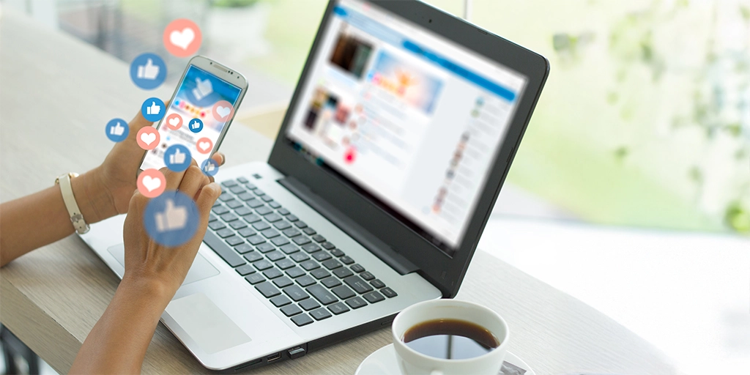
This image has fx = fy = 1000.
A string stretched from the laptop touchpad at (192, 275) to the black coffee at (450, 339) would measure 283 millimeters.
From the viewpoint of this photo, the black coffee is 842 millimeters away.
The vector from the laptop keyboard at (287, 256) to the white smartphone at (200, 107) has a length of 173 millimeters.
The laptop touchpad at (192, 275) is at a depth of 981 millimeters.
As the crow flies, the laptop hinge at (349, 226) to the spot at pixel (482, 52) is 242 millimeters.
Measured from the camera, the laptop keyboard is 1012 millimeters away.
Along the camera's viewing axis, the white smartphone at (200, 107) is 988 millimeters out.
